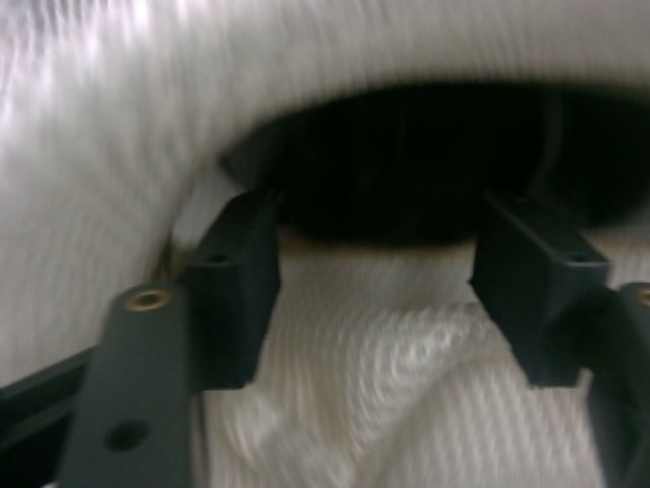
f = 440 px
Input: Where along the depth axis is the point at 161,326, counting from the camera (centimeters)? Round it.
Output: ~7 cm
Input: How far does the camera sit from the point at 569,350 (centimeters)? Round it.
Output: ~8 cm
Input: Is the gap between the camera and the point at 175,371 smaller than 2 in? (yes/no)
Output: no
